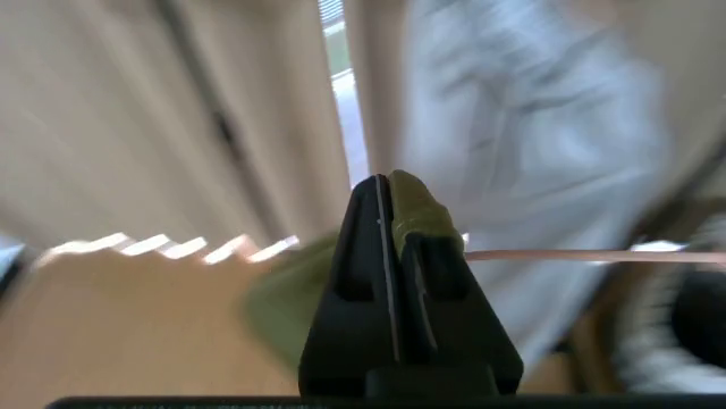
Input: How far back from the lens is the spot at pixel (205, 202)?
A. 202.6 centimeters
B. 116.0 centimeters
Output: B
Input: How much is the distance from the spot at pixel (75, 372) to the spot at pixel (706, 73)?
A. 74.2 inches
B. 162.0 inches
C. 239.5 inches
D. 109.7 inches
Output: A
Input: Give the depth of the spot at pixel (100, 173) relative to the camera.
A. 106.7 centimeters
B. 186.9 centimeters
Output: A
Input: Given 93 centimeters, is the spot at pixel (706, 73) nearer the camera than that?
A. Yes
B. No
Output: A
